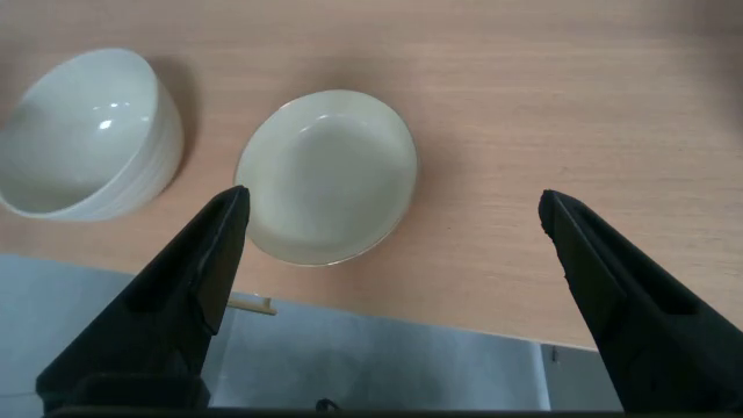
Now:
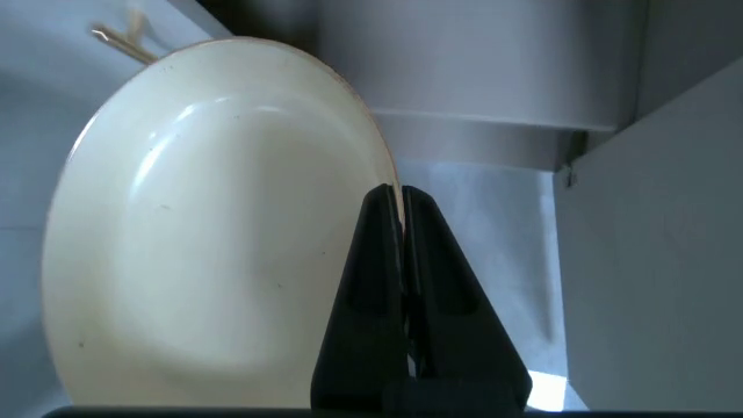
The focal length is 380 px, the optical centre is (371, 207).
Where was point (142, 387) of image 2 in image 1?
out of view
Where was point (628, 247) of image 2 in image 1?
out of view
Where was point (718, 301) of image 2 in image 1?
out of view
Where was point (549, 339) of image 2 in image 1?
out of view
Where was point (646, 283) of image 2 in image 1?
out of view
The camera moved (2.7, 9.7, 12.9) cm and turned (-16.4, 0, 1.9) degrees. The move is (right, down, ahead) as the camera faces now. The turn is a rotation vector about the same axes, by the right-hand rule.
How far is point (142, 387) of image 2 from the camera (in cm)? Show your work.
Match in image 1: out of view, so can't triangulate
Depth ≈ 14.1 cm
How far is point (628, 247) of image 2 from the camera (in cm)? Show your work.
Match in image 1: out of view, so can't triangulate
Depth ≈ 33.9 cm
